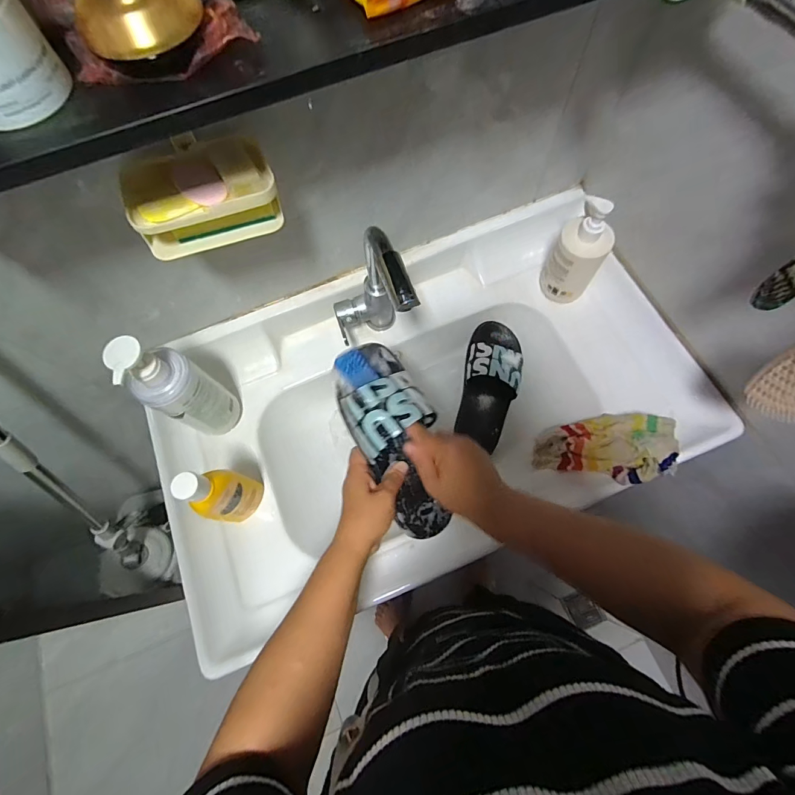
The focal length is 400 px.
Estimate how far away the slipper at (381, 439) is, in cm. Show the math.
Opposite edges: (351, 348), (445, 528)
Physical span across the line of sight ≈ 24.4 cm
Span in the image = √((445 − 351)² + (528 − 348)²) = 203 px
Distance = focal length × physical span ÷ span in the image = 400 × 24.4 ÷ 203 = 48.1 cm
